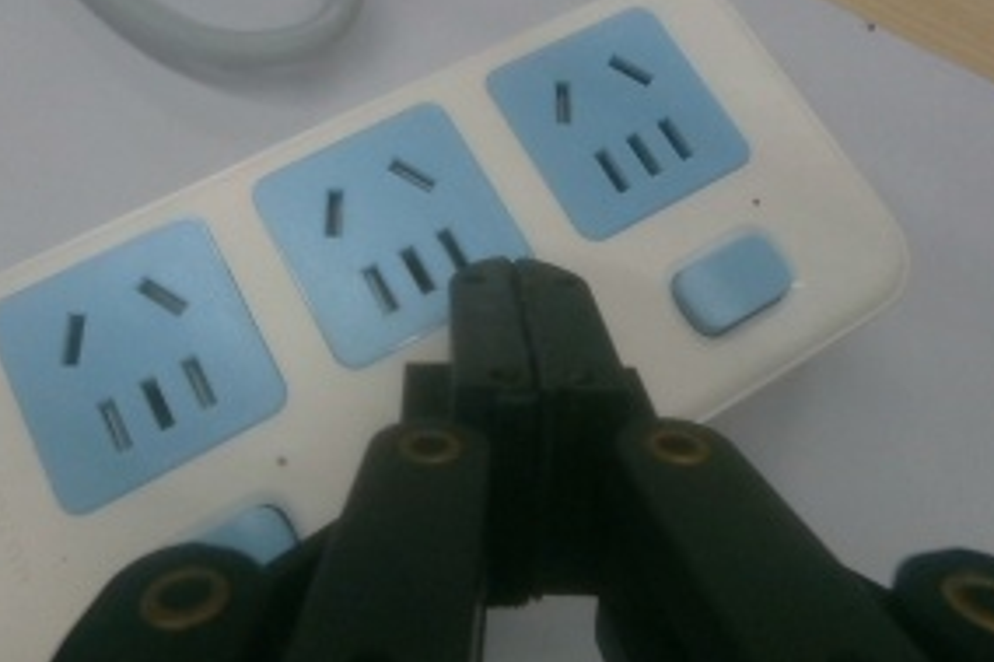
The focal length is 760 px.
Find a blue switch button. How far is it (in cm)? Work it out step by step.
Location: (729, 285)
Endpoints: (711, 249), (752, 318)
Apparent size = √((752 - 711)² + (318 - 249)²) = 80 px
Physical size ≈ 1.2 cm
Distance from the camera = focal length × physical size / apparent size = 760 × 1.2 / 80 = 11.4 cm
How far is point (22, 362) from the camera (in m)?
0.108
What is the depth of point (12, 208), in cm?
14.5
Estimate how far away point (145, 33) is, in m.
0.154
